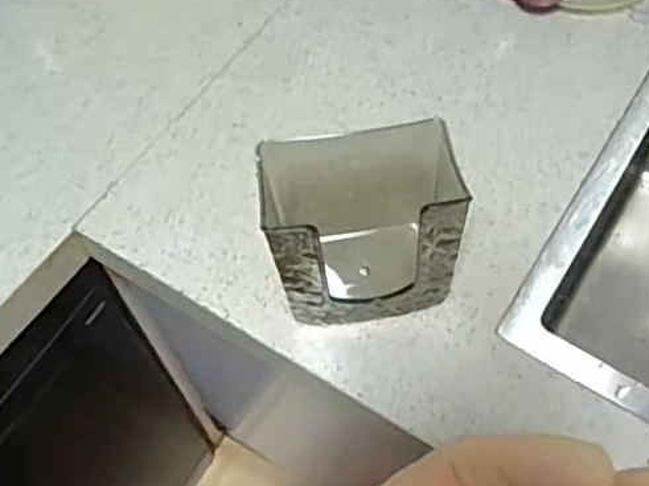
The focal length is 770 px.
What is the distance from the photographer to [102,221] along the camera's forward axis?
617 mm

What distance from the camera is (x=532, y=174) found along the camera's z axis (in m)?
0.625

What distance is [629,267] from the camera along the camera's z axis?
83.3cm

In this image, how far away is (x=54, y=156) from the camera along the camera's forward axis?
65.4 centimetres

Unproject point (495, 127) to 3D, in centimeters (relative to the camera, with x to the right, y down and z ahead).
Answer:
(14.6, -9.8, 64.7)

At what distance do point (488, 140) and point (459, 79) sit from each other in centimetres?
7.0

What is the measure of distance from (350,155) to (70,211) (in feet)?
0.739

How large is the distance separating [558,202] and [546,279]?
0.233ft

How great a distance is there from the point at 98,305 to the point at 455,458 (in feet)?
1.926

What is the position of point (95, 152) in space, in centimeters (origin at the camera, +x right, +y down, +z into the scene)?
(-18.1, -7.2, 64.7)

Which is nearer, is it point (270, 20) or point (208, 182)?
point (208, 182)

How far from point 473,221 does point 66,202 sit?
32.0cm

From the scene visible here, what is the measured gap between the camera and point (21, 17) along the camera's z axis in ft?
2.368

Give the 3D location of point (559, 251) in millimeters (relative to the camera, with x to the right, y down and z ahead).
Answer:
(186, 7, 591)

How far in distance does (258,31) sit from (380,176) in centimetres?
18.5

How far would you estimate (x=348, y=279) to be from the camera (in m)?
0.593

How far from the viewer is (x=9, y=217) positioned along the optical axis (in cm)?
62.5

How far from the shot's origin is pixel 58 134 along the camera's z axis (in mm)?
661

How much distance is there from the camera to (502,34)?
70.1 cm
